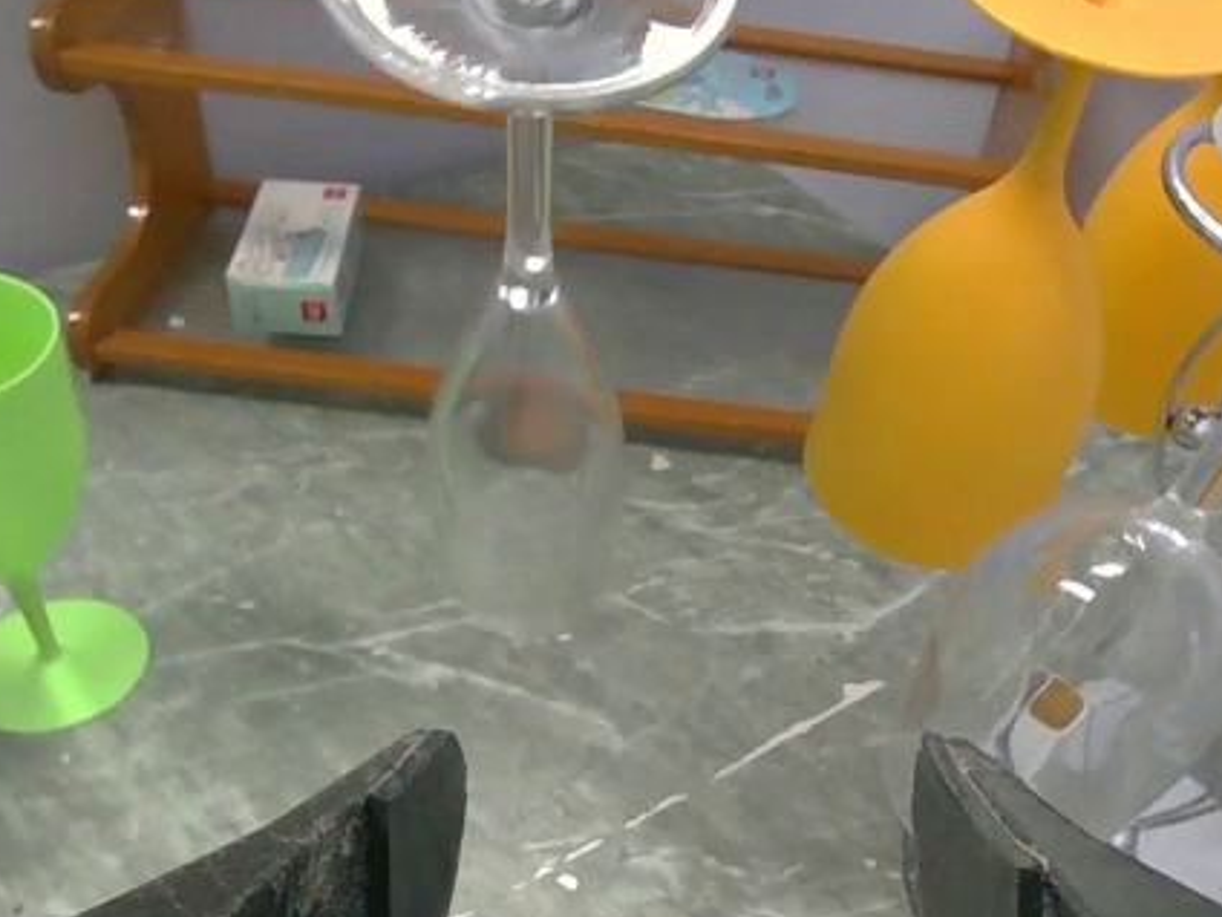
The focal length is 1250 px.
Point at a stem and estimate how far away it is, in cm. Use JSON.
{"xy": [24, 586], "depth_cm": 48.0}
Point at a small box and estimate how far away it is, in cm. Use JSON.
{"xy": [295, 260], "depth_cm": 66.7}
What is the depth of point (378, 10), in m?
0.198
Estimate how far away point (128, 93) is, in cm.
65.1
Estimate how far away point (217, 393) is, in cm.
66.3
